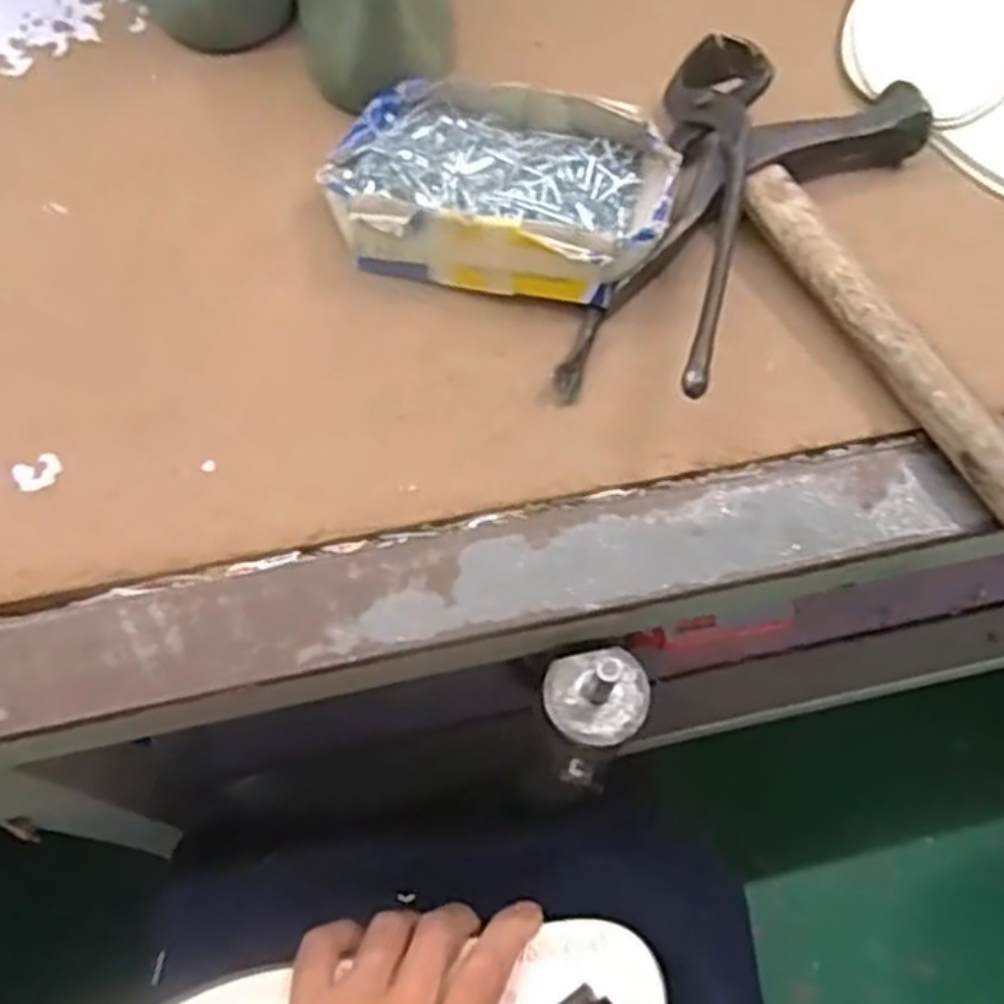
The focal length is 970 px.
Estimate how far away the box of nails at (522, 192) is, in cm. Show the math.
Edges: (324, 162), (669, 221)
True span ~ 13.7 cm
Span in pixels = sqrt((669 - 324)**2 + (221 - 162)**2) = 350 px
Depth = focal length * true span / span in pixels = 970 * 13.7 / 350 = 38.0 cm
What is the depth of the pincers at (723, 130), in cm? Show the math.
Edges: (716, 33), (569, 405)
True span ~ 15.6 cm
Span in pixels = sqrt((716 - 569)**2 + (405 - 33)**2) = 400 px
Depth = focal length * true span / span in pixels = 970 * 15.6 / 400 = 37.8 cm
